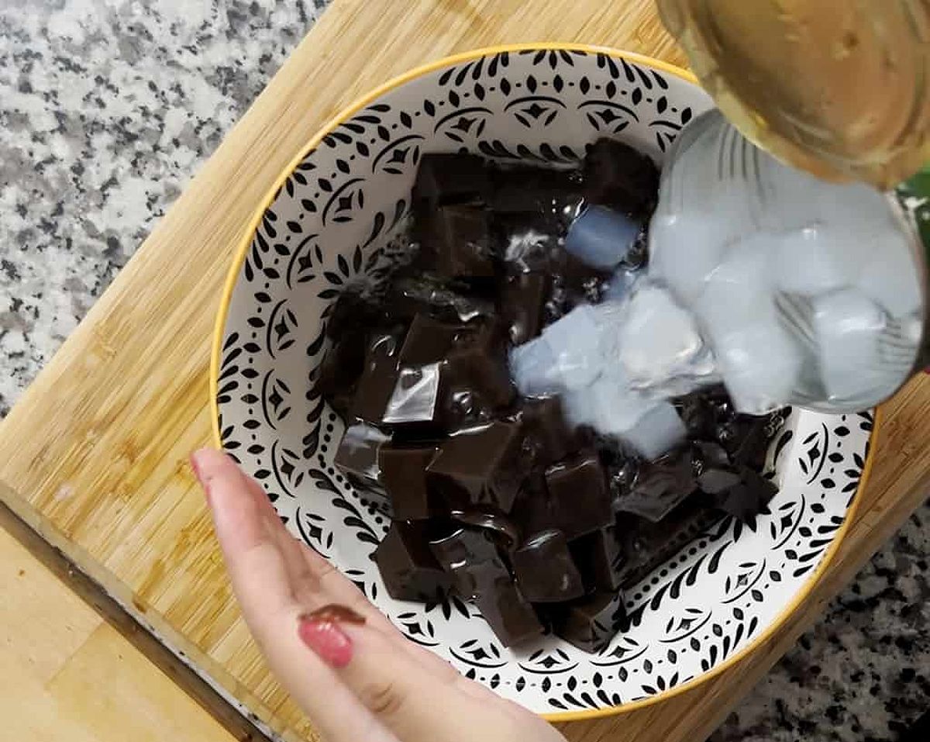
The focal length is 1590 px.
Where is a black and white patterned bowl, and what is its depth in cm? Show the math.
Position in the image: (356, 246)
Endpoints: (324, 129), (705, 678)
Size in pixels = √((705 − 324)² + (678 − 129)²) = 668 px
True size ≈ 17.1 cm
Distance from the camera = focal length × true size ÷ size in pixels = 1590 × 17.1 ÷ 668 = 40.7 cm
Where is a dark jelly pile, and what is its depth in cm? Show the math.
Position in the image: (504, 444)
Endpoints: (452, 154), (586, 649)
Size in pixels = √((586 − 452)² + (649 − 154)²) = 513 px
True size ≈ 13.4 cm
Distance from the camera = focal length × true size ÷ size in pixels = 1590 × 13.4 ÷ 513 = 41.5 cm
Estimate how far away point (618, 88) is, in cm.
39.7
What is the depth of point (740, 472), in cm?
40.9
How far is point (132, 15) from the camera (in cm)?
49.5
